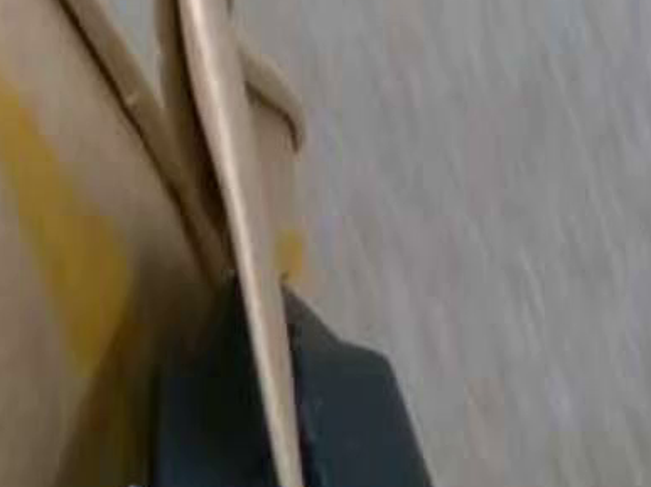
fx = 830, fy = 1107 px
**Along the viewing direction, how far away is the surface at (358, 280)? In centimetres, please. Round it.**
Depth: 33 cm.

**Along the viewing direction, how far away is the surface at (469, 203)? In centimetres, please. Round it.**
Depth: 33 cm.

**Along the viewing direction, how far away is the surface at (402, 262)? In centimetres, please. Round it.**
Depth: 32 cm.

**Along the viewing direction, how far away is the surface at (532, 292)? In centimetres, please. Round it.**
Depth: 31 cm.

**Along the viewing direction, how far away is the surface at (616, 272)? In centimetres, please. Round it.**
Depth: 30 cm.

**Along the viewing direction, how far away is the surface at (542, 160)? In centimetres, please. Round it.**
Depth: 32 cm.

